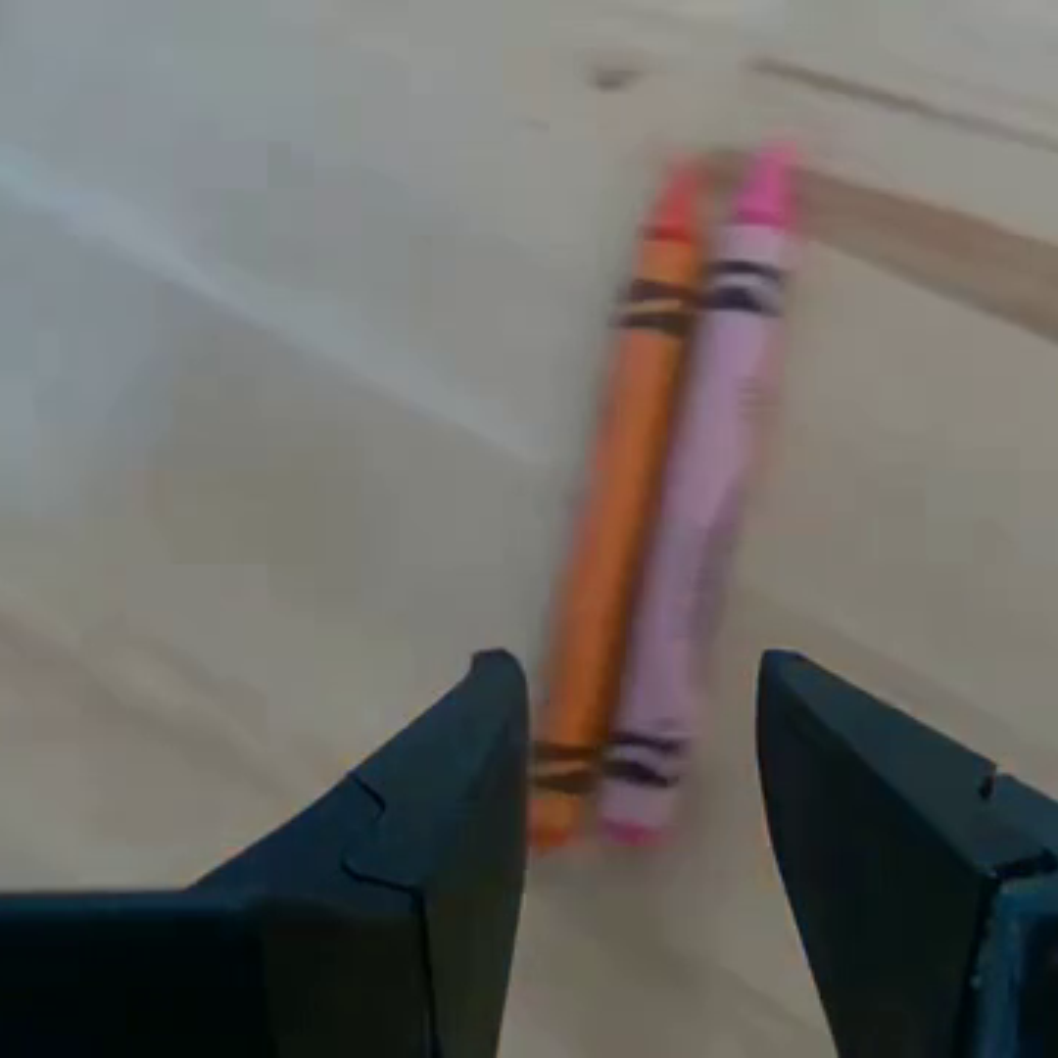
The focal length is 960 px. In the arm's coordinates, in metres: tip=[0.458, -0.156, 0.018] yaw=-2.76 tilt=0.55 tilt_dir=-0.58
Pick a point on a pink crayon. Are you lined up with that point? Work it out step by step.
Pink crayon: pixel (709, 456)
Spot straight below the gripper: (696, 679)
Error right in the image ≈ 0.002 m
Error up in the image ≈ 0.030 m
Image right, in the arm's axes = (cos(yaw), sin(yaw)) = (cos(-2.76), sin(-2.76)) = (-0.928, -0.372)
Image up, in the arm's axes = (-sin(yaw), cos(yaw)) = (0.372, -0.928)
Move = error right × image right + error up × image up = 0.002 × (-0.928, -0.372) + 0.030 × (0.372, -0.928) = (0.009, -0.029) m
Target = tip + move = (0.458, -0.156) + (0.009, -0.029) = (0.467, -0.185) m
Length of the move = √(0.009² + (-0.029)²) = 0.030 m
Lined up (within 0.02 m)? 0.030 ≥ 0.02, so no
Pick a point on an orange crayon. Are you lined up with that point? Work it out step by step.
Orange crayon: pixel (662, 292)
Spot straight below the gripper: (696, 679)
Error right in the image ≈ -0.003 m
Error up in the image ≈ 0.052 m
Image right, in the arm's axes = (cos(yaw), sin(yaw)) = (cos(-2.76), sin(-2.76)) = (-0.928, -0.372)
Image up, in the arm's axes = (-sin(yaw), cos(yaw)) = (0.372, -0.928)
Move = error right × image right + error up × image up = -0.003 × (-0.928, -0.372) + 0.052 × (0.372, -0.928) = (0.022, -0.047) m
Target = tip + move = (0.458, -0.156) + (0.022, -0.047) = (0.480, -0.203) m
Length of the move = √(0.022² + (-0.047)²) = 0.052 m
Lined up (within 0.02 m)? 0.052 ≥ 0.02, so no
